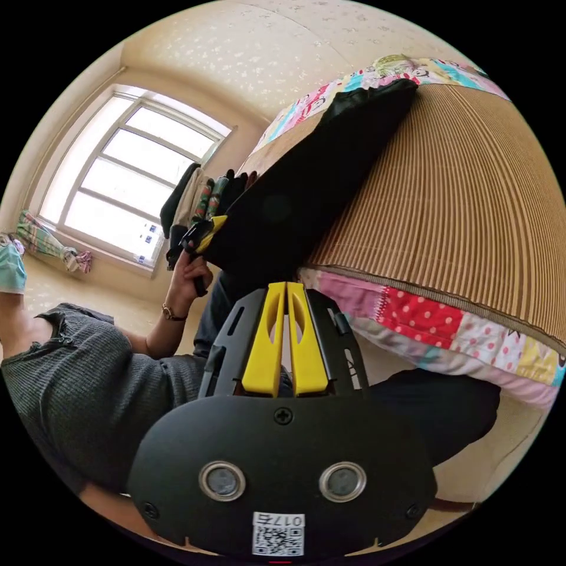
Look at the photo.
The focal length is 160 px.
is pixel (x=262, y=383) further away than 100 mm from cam No.
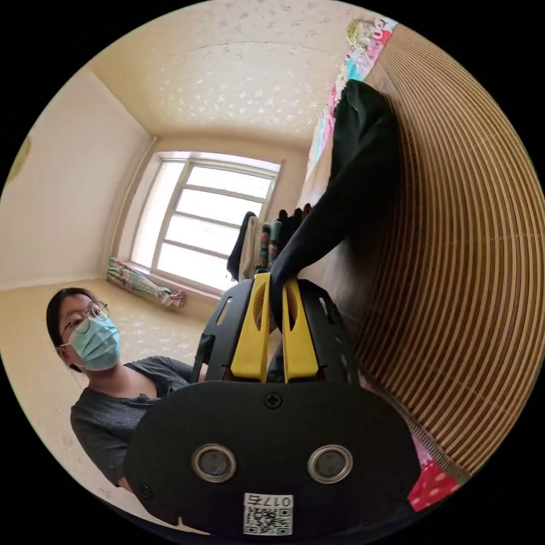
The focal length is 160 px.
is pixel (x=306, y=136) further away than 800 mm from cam Yes.
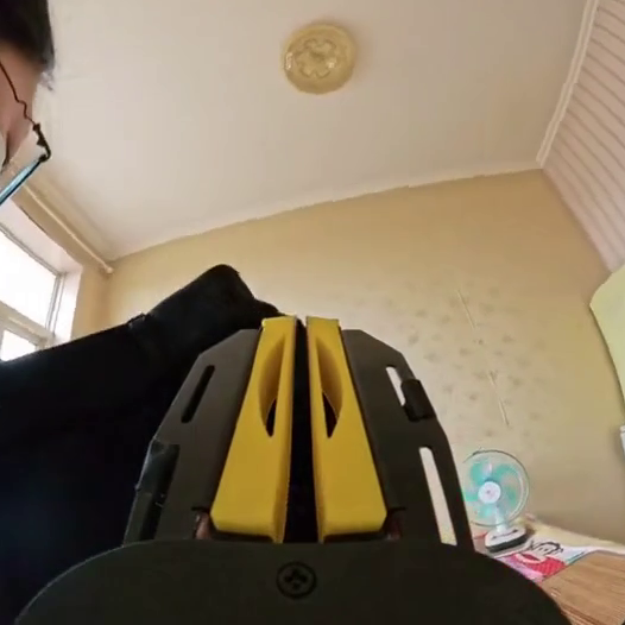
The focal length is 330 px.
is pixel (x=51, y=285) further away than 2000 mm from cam Yes.
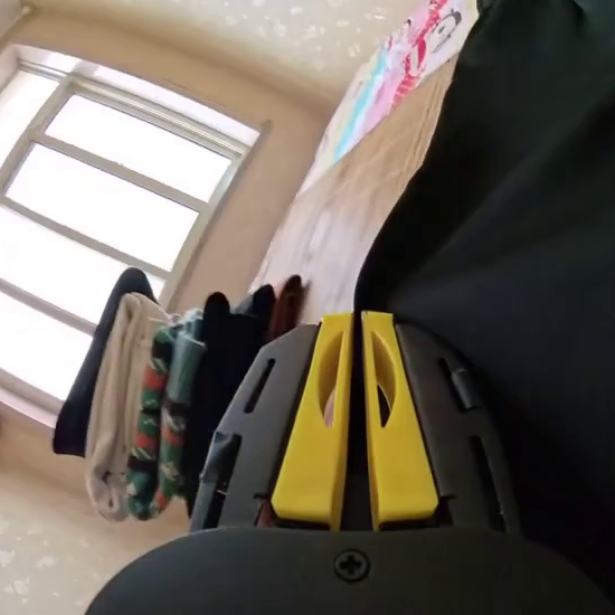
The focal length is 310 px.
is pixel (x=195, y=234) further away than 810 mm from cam Yes.
